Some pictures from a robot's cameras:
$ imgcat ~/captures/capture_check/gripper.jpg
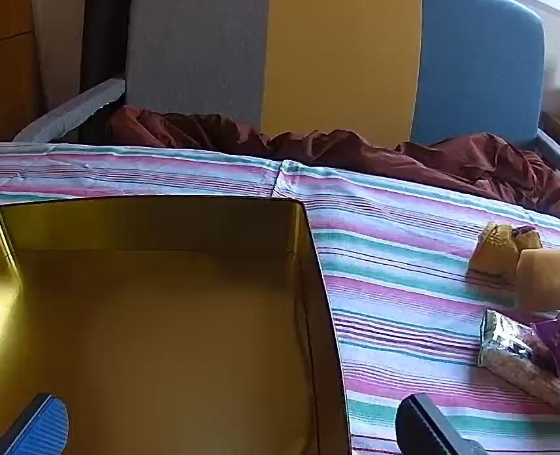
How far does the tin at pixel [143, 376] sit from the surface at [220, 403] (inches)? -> 2.1 inches
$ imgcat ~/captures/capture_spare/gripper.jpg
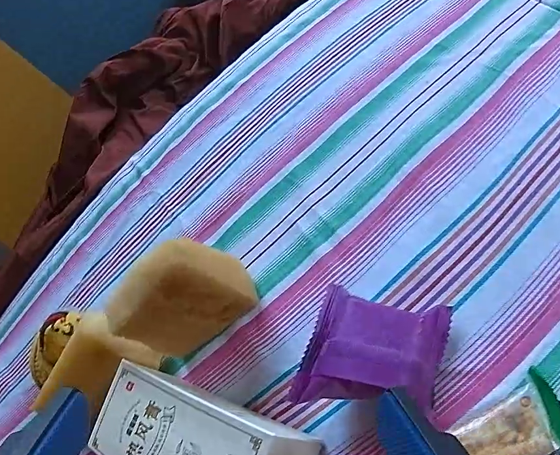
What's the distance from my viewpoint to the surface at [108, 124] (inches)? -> 18.2 inches
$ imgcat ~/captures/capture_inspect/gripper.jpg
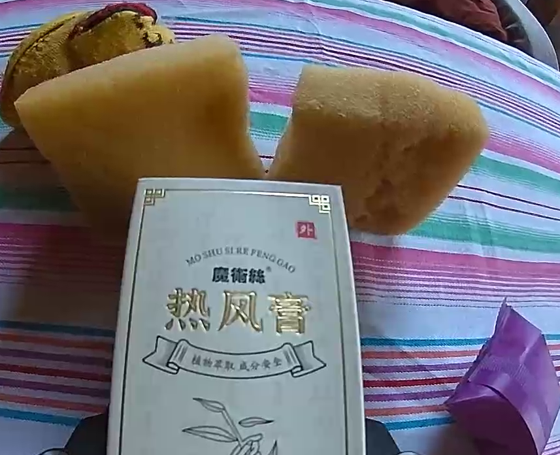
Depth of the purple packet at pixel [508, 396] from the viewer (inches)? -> 4.0 inches
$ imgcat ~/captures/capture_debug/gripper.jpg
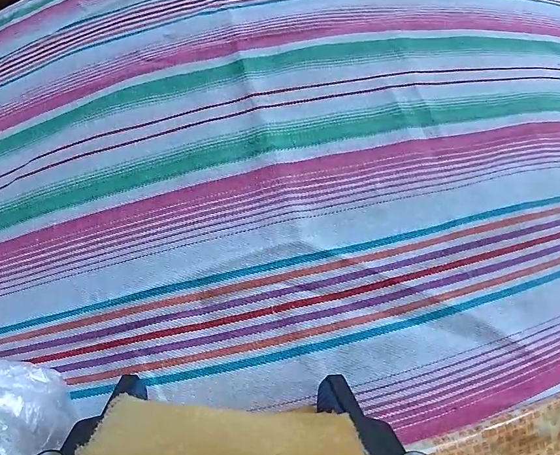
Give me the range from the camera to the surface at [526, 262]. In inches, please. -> 5.5 inches
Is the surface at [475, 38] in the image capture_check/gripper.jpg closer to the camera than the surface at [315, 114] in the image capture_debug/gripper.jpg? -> no
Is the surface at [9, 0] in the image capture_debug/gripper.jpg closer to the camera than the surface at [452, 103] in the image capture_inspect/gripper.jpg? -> no
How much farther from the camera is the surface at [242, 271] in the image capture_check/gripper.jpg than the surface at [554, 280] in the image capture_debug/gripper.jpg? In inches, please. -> 7.2 inches
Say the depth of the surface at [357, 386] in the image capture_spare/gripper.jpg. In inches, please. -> 5.6 inches
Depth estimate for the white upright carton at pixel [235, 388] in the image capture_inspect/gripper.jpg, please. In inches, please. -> 2.9 inches
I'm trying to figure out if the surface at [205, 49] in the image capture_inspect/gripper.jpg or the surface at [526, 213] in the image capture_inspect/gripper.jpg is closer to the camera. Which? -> the surface at [205, 49] in the image capture_inspect/gripper.jpg
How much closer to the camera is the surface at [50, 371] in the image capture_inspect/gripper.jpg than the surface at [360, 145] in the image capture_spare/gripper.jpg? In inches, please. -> 5.3 inches
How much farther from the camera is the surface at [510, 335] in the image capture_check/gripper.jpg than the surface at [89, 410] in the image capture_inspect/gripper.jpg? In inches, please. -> 5.8 inches
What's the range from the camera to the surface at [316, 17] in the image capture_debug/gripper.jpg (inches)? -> 7.7 inches
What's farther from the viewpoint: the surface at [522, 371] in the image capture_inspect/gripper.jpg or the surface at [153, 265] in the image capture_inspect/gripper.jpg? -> the surface at [522, 371] in the image capture_inspect/gripper.jpg
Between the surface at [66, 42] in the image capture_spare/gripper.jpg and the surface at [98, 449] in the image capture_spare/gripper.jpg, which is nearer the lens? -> the surface at [98, 449] in the image capture_spare/gripper.jpg
